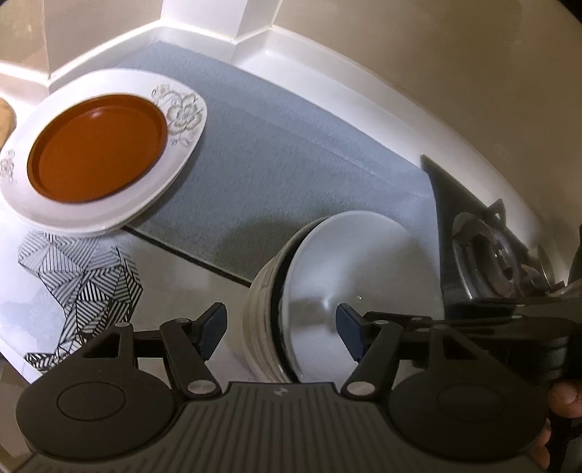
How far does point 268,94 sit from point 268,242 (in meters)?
0.227

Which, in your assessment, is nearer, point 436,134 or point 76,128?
point 76,128

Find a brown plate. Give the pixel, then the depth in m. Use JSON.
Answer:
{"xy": [96, 147], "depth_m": 0.206}

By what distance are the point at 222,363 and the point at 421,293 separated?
0.153 meters

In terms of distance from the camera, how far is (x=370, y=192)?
321 mm

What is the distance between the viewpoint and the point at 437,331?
0.086m

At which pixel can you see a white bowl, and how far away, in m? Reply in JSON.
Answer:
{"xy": [364, 269], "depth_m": 0.194}

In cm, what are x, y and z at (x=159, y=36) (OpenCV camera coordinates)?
(-20.1, -33.6, 30.6)

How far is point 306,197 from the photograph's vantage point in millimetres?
283

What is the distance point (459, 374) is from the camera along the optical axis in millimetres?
59

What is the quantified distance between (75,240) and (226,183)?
15.1cm

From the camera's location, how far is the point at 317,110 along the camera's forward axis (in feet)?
1.173

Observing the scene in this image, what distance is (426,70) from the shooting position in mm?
375

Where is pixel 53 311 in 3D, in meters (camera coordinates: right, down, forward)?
(-0.161, 0.045, 0.135)

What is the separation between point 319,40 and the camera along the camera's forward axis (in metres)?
0.398

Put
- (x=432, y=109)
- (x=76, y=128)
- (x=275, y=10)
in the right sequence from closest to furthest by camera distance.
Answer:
(x=76, y=128) < (x=275, y=10) < (x=432, y=109)

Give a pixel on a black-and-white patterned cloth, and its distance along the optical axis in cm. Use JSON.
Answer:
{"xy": [84, 269], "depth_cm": 17.3}

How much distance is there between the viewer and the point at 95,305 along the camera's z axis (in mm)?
163

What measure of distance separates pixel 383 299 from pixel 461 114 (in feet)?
1.523

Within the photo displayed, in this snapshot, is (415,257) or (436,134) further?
(436,134)
